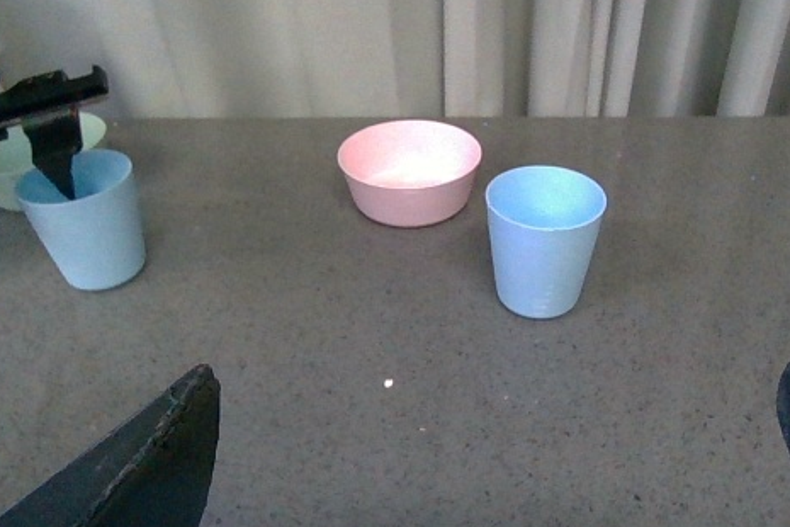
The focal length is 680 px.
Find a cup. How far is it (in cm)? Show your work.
Pixel: (547, 211)
Edge pixels: (546, 165), (546, 317)
Size in pixels = 317 − 165 = 152 px
Real size ≈ 10.4 cm
Distance from the camera = focal length × real size / size in pixels = 680 × 10.4 / 152 = 46.5 cm
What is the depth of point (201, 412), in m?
0.091
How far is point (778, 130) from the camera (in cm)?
71.8
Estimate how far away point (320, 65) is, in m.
0.727
